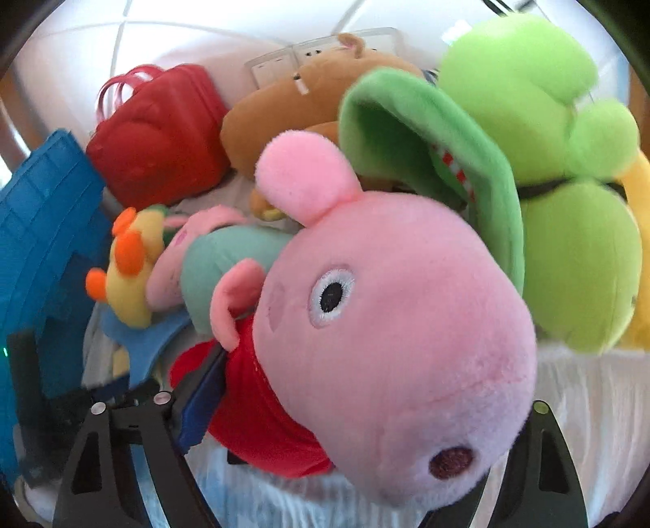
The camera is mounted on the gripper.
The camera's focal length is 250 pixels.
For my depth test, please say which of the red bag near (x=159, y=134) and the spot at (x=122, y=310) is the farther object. I think the red bag near (x=159, y=134).
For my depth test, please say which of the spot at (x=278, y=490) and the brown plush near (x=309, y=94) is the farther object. I think the brown plush near (x=309, y=94).
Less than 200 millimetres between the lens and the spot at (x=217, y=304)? Yes
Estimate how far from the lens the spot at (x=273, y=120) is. It's about 24.4 centimetres away.
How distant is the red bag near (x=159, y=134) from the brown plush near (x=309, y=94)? Looks like 23.1 centimetres.
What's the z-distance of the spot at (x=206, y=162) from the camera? The camera is 33.1 centimetres from the spot at (x=206, y=162).
